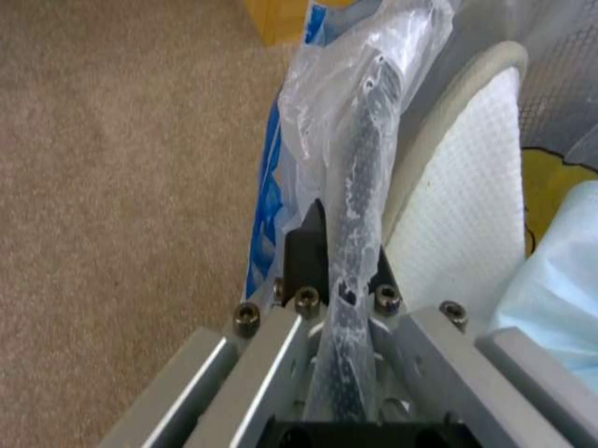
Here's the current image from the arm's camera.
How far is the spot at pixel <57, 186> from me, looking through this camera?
15.0 inches

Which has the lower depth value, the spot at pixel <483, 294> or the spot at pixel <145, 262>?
the spot at pixel <483, 294>

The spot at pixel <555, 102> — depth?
6.2 inches

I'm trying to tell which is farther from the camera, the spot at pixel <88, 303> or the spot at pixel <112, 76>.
the spot at pixel <112, 76>

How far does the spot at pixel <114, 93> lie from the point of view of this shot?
17.5 inches

